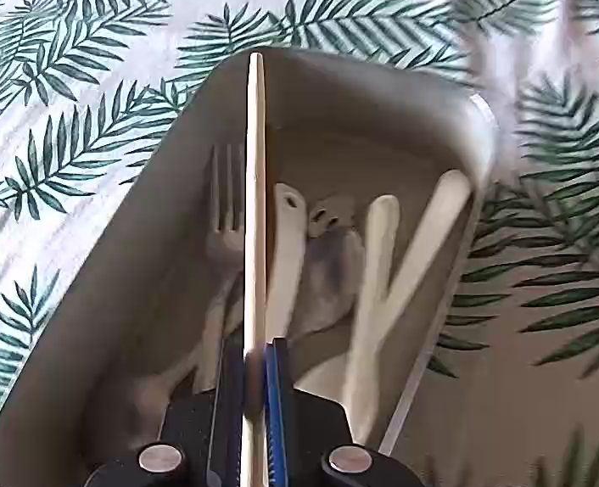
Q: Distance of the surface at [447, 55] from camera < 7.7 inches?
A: No
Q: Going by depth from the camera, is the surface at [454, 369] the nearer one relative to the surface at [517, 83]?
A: Yes
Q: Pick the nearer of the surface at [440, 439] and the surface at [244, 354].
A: The surface at [244, 354]
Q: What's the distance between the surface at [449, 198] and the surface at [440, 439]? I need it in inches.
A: 3.9 inches
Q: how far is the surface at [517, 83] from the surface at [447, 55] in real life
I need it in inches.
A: 1.7 inches
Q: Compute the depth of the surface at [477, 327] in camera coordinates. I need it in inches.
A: 7.9 inches
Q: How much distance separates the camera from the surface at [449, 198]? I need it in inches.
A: 8.6 inches
